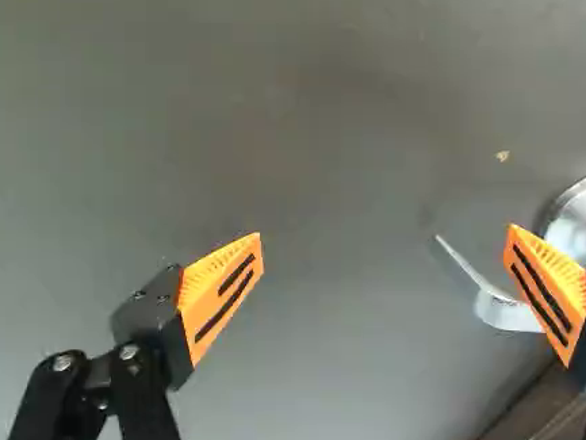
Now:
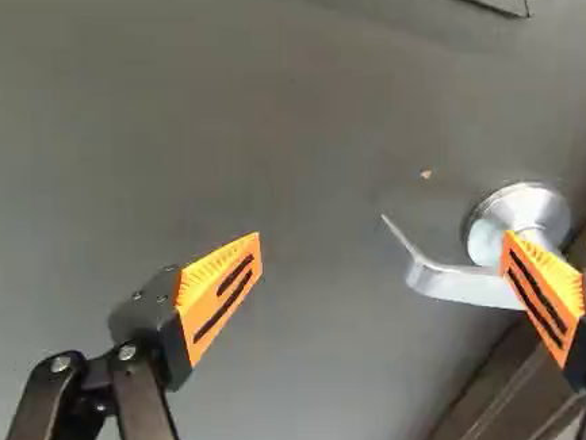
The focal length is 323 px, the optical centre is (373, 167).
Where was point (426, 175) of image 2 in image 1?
[503, 156]
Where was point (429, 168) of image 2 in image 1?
[506, 149]
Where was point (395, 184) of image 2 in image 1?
[460, 170]
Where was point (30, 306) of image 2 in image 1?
[43, 303]
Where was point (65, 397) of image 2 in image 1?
on the gripper
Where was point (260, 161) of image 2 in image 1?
[299, 141]
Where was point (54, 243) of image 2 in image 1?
[64, 234]
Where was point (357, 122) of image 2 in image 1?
[420, 91]
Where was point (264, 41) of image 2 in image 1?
out of view
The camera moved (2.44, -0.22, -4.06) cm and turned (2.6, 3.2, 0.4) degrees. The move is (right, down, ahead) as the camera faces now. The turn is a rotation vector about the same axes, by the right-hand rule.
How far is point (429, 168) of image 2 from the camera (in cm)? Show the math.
In image 1: (506, 149)
Lens distortion: small
Without the rotation = (506, 149) rotated by (-2.6, -3.2, -0.4) degrees = (485, 163)
Shift in x = 485 - 429 = 56 px
Pixels from centre = 485 - 373 = 112 px
Depth = (focal length * move right - pixels from centre * move ahead) / shift = (323 * 2.44 - 112 * (-4.06)) / 56 = (788.12 - (-454.72)) / 56 = 1242.84 / 56 = 22.2 cm
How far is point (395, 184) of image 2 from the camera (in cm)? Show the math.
In image 1: (460, 170)
Lens distortion: small
Without the rotation = (460, 170) rotated by (-2.6, -3.2, -0.4) degrees = (441, 184)
Shift in x = 441 - 395 = 46 px
Pixels from centre = 441 - 373 = 68 px
Depth = (focal length * move right - pixels from centre * move ahead) / shift = (323 * 2.44 - 68 * (-4.06)) / 46 = (788.12 - (-276.08)) / 46 = 1064.2 / 46 = 23.1 cm
